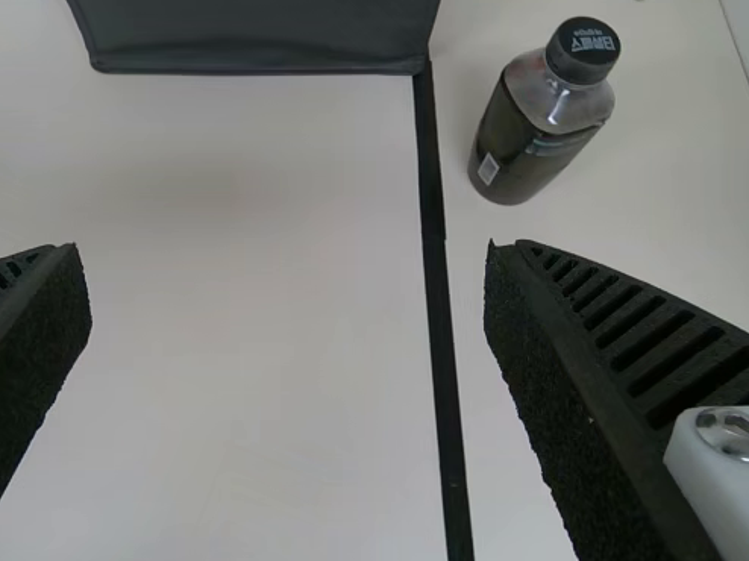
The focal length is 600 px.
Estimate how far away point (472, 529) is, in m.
0.386
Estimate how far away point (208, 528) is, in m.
0.379
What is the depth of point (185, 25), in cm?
47.8
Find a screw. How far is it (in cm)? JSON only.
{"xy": [737, 434], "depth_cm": 6.1}
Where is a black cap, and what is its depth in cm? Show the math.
Pixel: (586, 46)
Edges: (564, 80), (601, 21)
Apparent size = sqrt((601 - 564)^2 + (80 - 21)^2) = 70 px
True size ≈ 4.2 cm
Distance = focal length * true size / apparent size = 600 * 4.2 / 70 = 36.0 cm
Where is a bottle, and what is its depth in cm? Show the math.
Pixel: (551, 100)
Edges: (504, 73), (584, 145)
Apparent size = sqrt((584 - 504)^2 + (145 - 73)^2) = 108 px
True size ≈ 7.2 cm
Distance = focal length * true size / apparent size = 600 * 7.2 / 108 = 40.0 cm
